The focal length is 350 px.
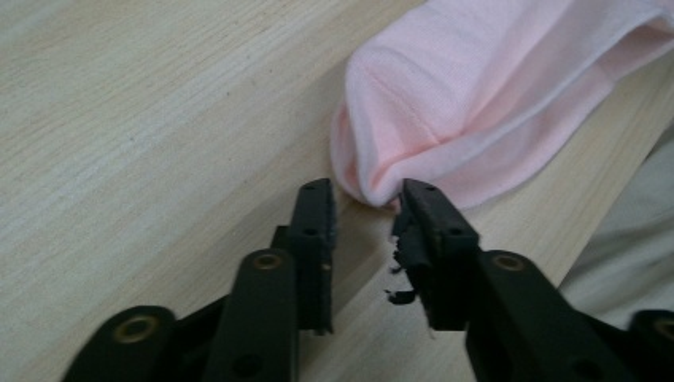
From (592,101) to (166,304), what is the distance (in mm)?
182

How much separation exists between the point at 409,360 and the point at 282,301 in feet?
0.235

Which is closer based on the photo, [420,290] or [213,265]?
[420,290]

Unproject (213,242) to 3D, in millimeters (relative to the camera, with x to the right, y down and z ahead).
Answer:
(-39, 16, 108)

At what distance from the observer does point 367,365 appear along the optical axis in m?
0.110

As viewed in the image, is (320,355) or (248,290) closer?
(248,290)

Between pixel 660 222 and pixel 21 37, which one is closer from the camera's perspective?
pixel 21 37

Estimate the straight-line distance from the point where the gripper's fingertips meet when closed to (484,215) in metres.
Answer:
0.048

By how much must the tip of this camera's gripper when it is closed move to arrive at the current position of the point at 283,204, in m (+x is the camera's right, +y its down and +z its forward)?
(-0.027, -0.003, 0.002)

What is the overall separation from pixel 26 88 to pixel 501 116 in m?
0.159

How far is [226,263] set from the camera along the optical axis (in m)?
0.108

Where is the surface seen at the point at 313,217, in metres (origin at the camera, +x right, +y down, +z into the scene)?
(-0.005, 0.006, 0.081)

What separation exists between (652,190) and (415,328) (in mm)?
172

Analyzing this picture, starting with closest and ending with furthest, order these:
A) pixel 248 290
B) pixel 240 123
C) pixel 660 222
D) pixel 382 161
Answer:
pixel 248 290 < pixel 382 161 < pixel 240 123 < pixel 660 222

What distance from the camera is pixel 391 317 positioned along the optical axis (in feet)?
0.375

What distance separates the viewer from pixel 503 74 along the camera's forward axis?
133mm

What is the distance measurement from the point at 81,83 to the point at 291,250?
3.69 inches

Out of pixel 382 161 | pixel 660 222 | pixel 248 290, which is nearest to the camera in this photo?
pixel 248 290

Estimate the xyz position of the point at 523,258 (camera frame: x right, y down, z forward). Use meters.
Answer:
(0.038, 0.014, 0.071)

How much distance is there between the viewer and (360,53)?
3.72 inches

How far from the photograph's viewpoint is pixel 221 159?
0.114 metres

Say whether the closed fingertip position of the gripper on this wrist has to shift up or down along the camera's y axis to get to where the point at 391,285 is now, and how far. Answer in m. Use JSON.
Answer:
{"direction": "down", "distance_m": 0.024}

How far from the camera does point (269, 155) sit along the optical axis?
11.8cm

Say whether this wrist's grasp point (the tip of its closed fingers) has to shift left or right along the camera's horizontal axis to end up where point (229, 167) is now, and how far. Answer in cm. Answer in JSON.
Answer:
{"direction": "left", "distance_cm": 4.5}

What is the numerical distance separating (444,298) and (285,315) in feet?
0.121

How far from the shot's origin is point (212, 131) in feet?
0.379

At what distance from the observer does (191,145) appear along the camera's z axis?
0.371ft
